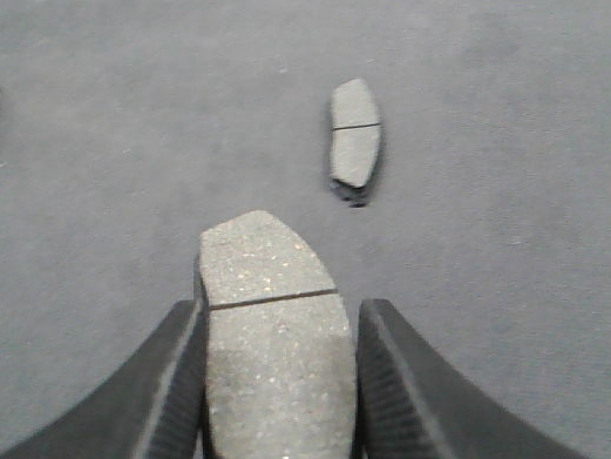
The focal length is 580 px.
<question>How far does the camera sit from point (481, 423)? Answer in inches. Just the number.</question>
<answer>3.1</answer>
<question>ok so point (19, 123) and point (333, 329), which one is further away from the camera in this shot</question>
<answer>point (19, 123)</answer>
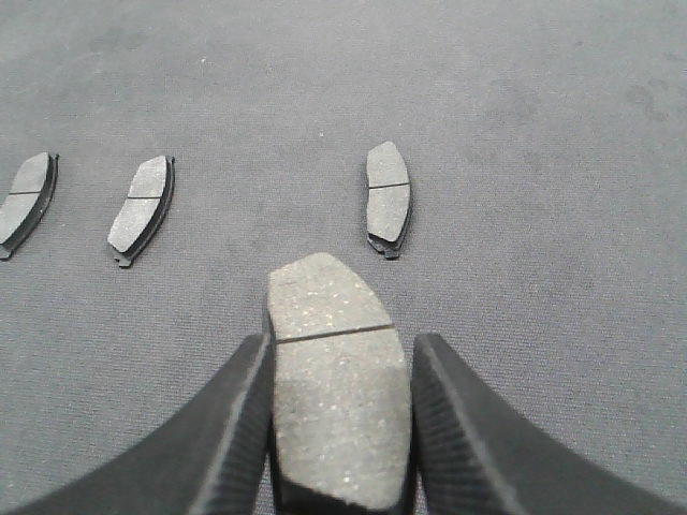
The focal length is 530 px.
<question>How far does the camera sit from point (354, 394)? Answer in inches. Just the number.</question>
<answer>5.0</answer>
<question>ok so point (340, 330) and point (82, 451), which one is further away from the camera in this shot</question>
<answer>point (82, 451)</answer>
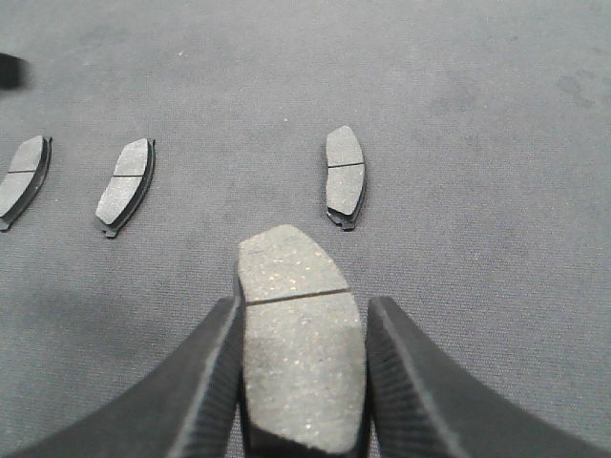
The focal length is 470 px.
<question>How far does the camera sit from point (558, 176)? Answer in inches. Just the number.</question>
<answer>15.8</answer>
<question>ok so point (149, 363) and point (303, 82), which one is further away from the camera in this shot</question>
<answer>point (303, 82)</answer>
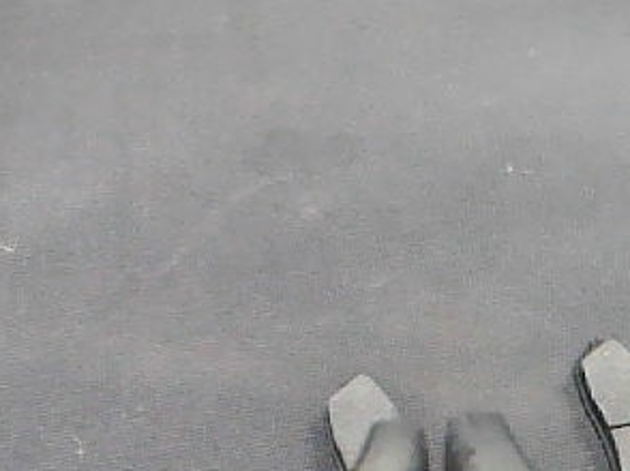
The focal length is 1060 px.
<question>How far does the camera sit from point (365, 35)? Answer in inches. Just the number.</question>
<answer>28.0</answer>
